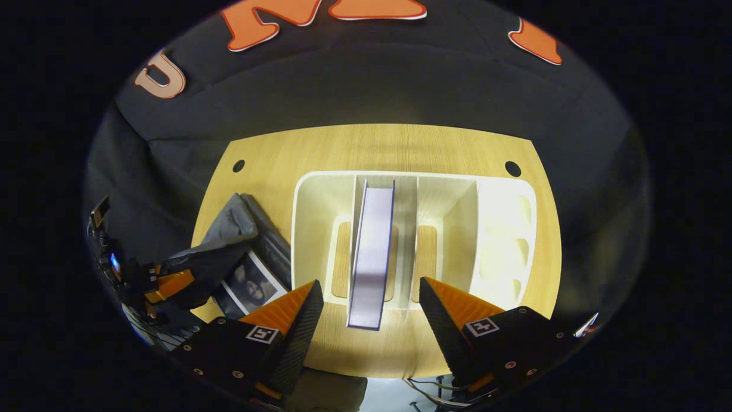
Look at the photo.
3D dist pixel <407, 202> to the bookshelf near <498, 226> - 15.5 centimetres
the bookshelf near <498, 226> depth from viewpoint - 22.0 centimetres
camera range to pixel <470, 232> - 24.2 centimetres
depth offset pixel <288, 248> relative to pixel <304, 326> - 31.4 centimetres
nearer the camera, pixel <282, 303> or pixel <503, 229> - Pixel <282, 303>
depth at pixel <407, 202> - 31.6 centimetres
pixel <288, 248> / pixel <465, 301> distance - 39.1 centimetres
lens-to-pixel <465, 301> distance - 9.5 centimetres
